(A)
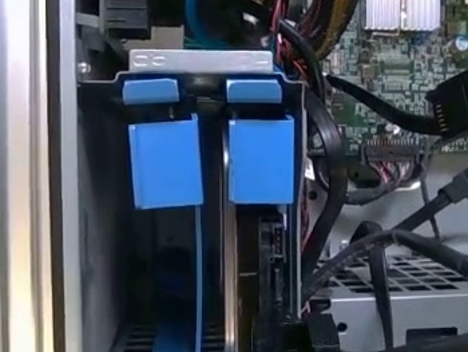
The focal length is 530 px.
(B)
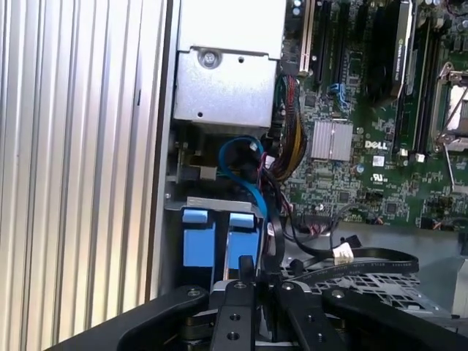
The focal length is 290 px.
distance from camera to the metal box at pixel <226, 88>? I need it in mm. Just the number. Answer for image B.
183
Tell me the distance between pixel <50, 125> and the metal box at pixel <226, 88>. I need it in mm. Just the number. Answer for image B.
268
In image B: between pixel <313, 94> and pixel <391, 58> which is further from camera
pixel <313, 94>
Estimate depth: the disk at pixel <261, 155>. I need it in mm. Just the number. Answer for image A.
164
